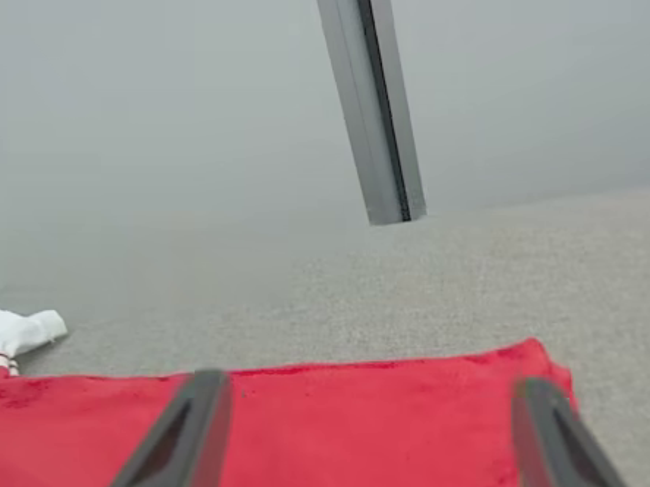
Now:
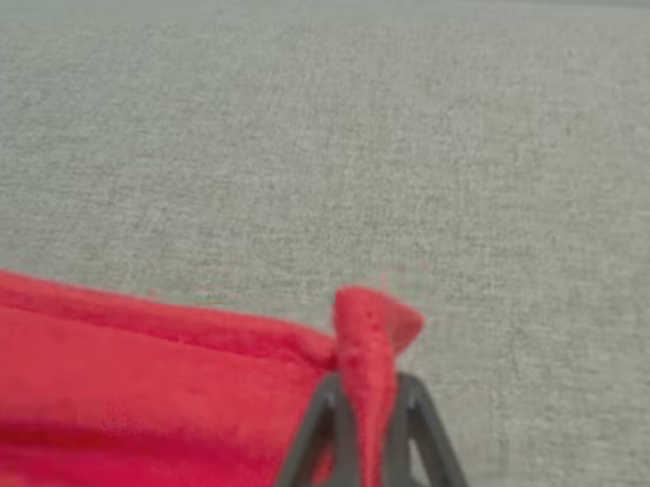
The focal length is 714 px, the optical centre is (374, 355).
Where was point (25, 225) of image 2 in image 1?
[287, 350]
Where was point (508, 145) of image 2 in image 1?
[546, 273]
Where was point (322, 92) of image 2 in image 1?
[432, 267]
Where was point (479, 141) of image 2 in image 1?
[528, 273]
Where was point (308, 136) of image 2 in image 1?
[429, 288]
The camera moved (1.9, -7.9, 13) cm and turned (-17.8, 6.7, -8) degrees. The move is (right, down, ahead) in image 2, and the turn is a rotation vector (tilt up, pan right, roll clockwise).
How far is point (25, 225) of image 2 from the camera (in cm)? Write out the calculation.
Same point in image 1: (287, 350)
Lens distortion: small
Corrected for the turn = (287, 350) rotated by (17.8, -6.7, 8) degrees = (211, 98)
Disparity in x = 211 − 25 = 186 px
Pixels from centre = 211 − 374 = -163 px
Depth = (focal length × move right − pixels from centre × move ahead) ÷ disparity = (714 × 1.9 − (-163) × 13) ÷ 186 = (1356.6 − (-2119)) ÷ 186 = 3475.6 ÷ 186 = 18.7 cm
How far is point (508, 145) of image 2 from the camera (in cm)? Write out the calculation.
Same point in image 1: (546, 273)
Lens distortion: small
Corrected for the turn = (546, 273) rotated by (17.8, -6.7, 8) degrees = (496, 59)
Disparity in y = 59 − 145 = -86 px
Pixels from centre = 59 − 355 = -296 px
Depth = (focal length × move down − pixels from centre × move ahead) ÷ disparity = (714 × (-7.9) − (-296) × 13) ÷ (-86) = (-5640.6 − (-3848)) ÷ (-86) = -1792.6 ÷ (-86) = 20.8 cm
